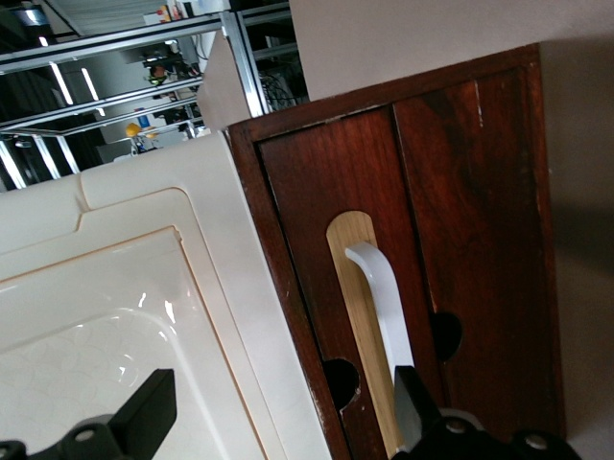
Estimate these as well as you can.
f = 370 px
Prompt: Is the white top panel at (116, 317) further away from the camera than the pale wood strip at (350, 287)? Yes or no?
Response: no

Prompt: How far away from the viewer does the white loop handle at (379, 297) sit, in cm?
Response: roughly 20.1 centimeters

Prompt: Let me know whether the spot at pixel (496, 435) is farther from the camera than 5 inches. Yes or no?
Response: yes

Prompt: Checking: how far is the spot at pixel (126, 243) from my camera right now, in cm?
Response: roughly 18.7 centimeters

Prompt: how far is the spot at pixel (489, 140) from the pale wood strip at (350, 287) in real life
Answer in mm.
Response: roughly 132 millimeters

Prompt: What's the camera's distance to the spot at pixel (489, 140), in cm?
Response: roughly 24.0 centimeters

